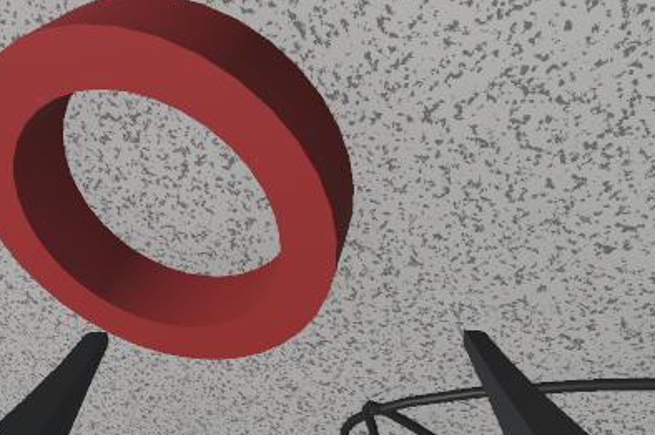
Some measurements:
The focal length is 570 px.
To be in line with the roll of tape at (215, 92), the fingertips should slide 1.5 cm left.
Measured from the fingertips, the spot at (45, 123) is 9.0 cm away.
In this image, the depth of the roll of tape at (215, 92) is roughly 12.2 cm.
